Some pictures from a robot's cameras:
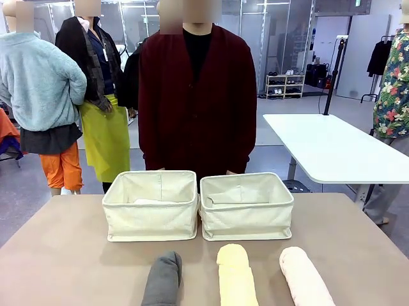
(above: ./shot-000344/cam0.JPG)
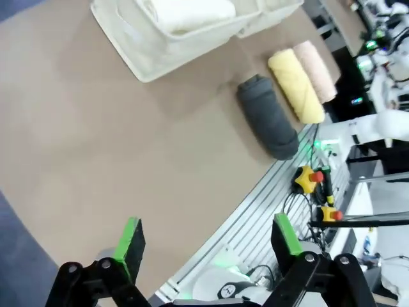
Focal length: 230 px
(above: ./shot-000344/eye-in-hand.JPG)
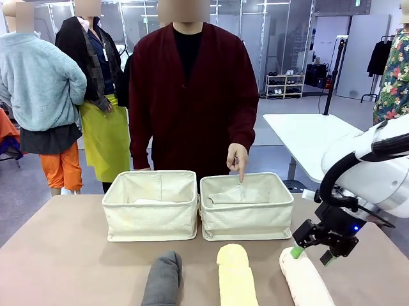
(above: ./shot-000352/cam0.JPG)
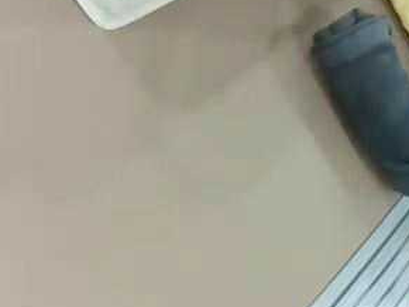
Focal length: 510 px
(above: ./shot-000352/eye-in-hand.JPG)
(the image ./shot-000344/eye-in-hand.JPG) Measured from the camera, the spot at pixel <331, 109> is ninety-two inches away.
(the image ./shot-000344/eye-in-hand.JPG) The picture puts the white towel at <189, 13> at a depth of sixteen inches.
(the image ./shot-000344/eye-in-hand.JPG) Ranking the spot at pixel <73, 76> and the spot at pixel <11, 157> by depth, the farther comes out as the spot at pixel <73, 76>.
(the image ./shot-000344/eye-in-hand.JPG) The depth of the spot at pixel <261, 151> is twenty-one inches.
